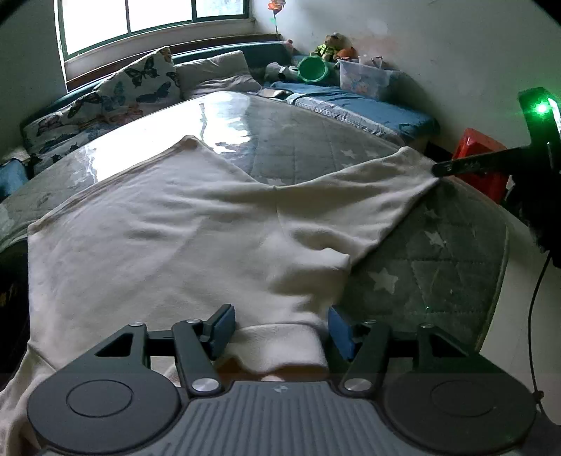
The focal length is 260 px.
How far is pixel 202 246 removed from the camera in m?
0.21

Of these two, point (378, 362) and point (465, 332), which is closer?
point (378, 362)

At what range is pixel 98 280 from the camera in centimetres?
18.7

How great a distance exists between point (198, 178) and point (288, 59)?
2462 millimetres

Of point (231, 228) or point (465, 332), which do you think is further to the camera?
point (231, 228)

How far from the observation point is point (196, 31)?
1898 millimetres

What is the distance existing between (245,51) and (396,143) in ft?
5.08

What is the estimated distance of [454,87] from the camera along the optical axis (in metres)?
1.27

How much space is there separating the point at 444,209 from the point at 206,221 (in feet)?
0.87

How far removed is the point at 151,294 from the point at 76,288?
0.09 metres

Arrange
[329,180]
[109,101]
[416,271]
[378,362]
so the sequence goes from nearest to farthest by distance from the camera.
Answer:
[378,362], [416,271], [329,180], [109,101]

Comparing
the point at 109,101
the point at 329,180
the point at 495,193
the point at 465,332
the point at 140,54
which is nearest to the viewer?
the point at 465,332

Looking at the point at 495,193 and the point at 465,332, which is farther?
the point at 495,193

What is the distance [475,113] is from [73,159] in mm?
2110

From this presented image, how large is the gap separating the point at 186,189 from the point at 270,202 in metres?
0.10

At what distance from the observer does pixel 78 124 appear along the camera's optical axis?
3.745 ft

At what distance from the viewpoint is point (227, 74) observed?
5.438ft

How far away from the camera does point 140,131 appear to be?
0.43m

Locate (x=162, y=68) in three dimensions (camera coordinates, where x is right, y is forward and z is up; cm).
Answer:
(-83.3, 136.2, 124.2)

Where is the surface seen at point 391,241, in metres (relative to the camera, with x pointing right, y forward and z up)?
(0.102, 0.228, 0.005)

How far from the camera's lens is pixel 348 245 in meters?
0.21

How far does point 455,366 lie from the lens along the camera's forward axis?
5.9cm

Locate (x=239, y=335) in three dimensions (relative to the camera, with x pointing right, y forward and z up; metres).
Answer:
(-0.026, 0.154, -0.055)
